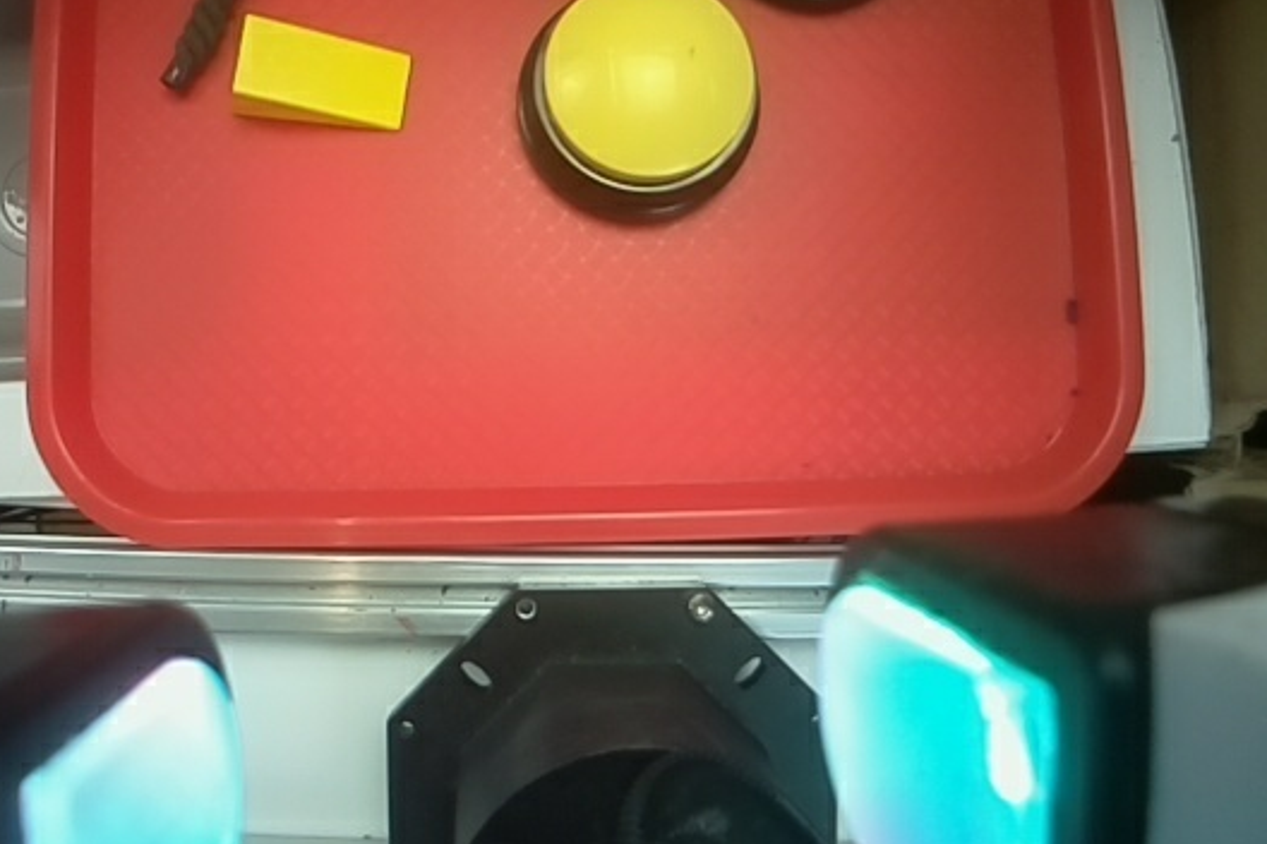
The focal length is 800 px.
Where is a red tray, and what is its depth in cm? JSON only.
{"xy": [533, 435], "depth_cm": 28.8}
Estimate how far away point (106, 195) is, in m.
0.291
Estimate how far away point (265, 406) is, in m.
0.288
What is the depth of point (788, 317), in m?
0.290
